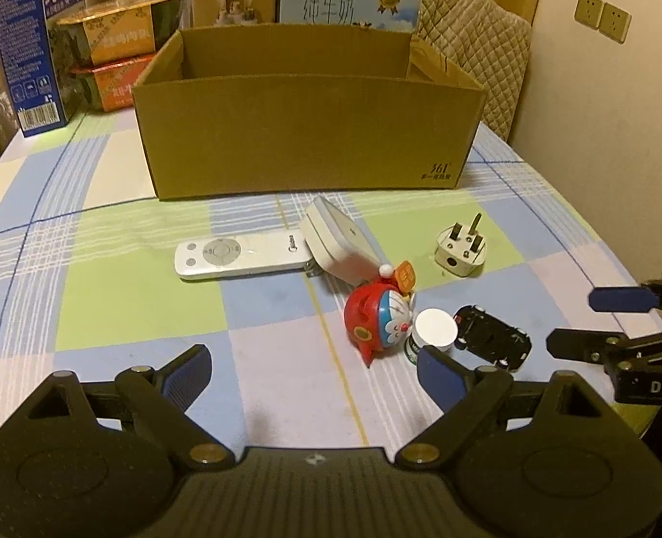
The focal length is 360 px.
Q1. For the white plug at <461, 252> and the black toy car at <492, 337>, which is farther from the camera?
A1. the white plug

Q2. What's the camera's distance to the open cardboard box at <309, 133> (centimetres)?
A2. about 31.3 centimetres

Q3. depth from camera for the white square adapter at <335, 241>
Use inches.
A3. about 9.8 inches

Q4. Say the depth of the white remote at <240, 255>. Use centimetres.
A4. about 28.6 centimetres

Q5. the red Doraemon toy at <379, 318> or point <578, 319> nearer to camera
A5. the red Doraemon toy at <379, 318>

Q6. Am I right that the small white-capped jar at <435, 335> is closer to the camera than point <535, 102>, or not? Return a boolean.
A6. true

